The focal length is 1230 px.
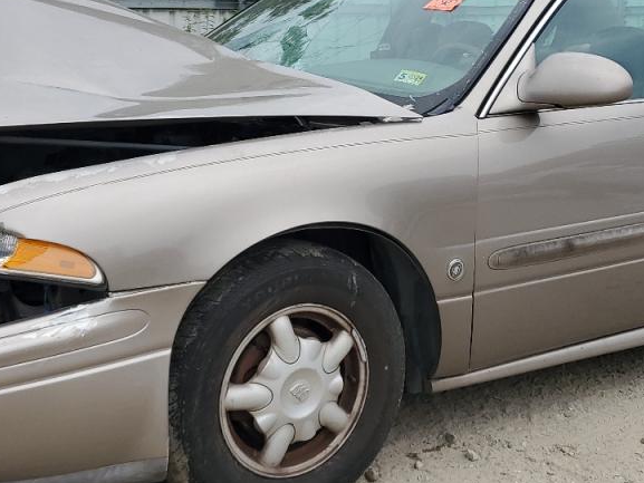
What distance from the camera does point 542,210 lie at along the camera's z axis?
12.0 ft

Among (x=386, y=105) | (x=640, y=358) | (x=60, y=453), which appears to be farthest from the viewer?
(x=640, y=358)

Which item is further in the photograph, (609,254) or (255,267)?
(609,254)

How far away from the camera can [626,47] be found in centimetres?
402

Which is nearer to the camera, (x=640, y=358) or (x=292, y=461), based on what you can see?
(x=292, y=461)

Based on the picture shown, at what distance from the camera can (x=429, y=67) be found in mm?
3802

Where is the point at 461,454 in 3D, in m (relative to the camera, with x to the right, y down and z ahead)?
(0.43, 0.66, 3.80)

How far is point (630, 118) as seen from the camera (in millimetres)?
3897

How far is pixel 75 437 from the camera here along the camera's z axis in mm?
2921

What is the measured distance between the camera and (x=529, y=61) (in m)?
3.71

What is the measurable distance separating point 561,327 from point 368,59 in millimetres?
1062

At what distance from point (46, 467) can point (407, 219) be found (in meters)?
1.16

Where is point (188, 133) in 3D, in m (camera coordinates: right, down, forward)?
(-0.37, -0.30, 3.41)

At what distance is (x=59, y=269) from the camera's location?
2835 mm

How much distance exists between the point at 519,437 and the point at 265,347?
1.11m

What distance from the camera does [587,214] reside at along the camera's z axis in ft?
12.4

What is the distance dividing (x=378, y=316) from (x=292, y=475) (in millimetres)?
483

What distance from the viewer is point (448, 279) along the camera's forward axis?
3.50 metres

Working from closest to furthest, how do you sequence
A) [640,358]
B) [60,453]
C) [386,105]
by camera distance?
[60,453] < [386,105] < [640,358]

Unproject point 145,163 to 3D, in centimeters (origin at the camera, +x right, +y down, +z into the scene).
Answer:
(-44, -19, 306)

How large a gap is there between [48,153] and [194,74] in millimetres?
465

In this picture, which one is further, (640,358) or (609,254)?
(640,358)

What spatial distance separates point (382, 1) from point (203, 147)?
4.09ft
